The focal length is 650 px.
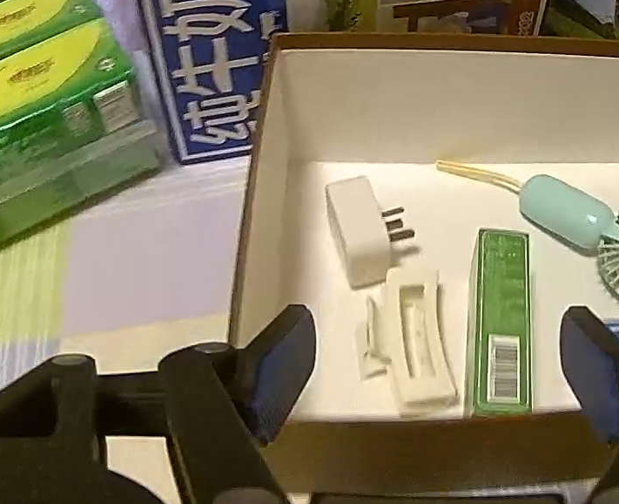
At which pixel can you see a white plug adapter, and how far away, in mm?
(359, 230), 382 mm

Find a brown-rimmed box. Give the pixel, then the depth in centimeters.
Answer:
(498, 104), 41.6 centimeters

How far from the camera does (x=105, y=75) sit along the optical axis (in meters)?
0.41

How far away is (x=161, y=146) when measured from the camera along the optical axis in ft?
1.57

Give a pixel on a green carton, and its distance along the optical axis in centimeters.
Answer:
(500,317), 33.1 centimeters

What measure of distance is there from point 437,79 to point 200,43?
0.15 metres

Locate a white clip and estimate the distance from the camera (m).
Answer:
(420, 343), 0.378 m

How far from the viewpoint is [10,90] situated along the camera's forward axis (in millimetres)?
400

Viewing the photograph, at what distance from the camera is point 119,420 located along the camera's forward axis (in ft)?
0.32

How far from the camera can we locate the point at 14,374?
389 millimetres

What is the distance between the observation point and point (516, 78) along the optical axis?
39.8 cm

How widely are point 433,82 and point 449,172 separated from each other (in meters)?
0.08

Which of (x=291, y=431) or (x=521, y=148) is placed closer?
(x=291, y=431)

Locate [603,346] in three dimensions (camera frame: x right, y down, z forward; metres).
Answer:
(0.053, 0.019, 0.110)

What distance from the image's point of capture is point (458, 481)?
31.2cm

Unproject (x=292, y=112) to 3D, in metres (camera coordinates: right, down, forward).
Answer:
(-0.013, -0.094, 0.436)

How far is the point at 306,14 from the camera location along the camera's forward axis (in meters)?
0.39

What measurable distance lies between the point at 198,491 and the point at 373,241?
12.39 inches

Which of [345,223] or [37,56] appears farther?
[37,56]

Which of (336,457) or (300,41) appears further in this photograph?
(300,41)

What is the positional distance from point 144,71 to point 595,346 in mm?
371
